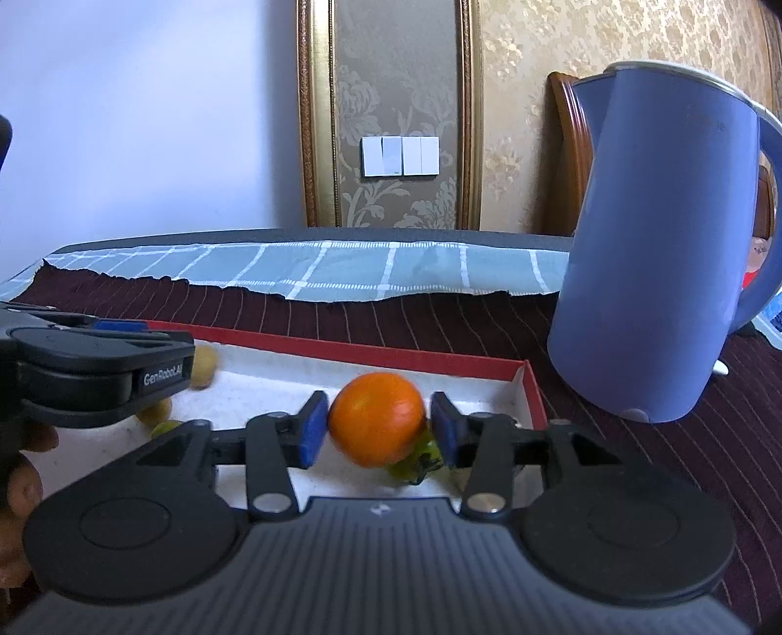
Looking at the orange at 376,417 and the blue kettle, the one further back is the blue kettle.
